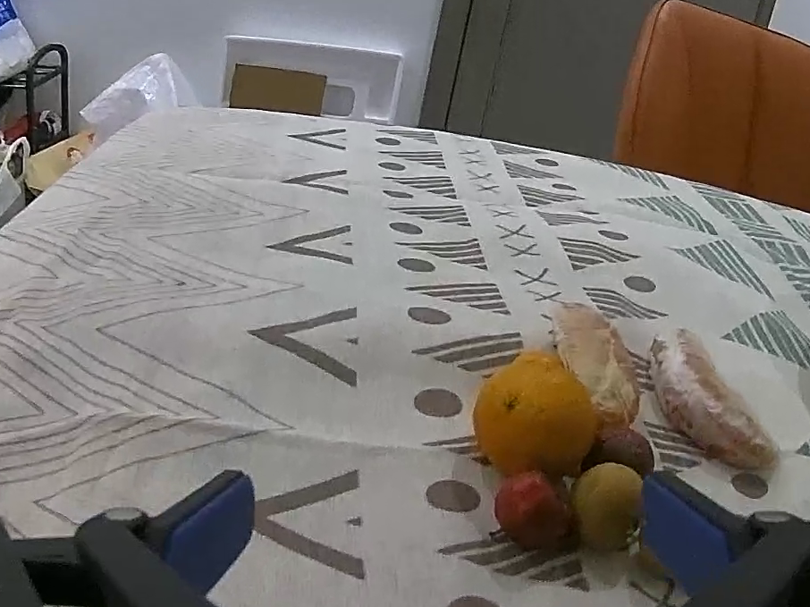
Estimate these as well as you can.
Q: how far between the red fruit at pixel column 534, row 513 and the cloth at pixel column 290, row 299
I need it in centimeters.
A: 14.3 cm
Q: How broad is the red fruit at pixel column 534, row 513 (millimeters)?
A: 22 mm
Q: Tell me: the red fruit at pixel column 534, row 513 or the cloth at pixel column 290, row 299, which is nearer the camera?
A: the red fruit
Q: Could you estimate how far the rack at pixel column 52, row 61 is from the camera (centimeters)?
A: 145.4 cm
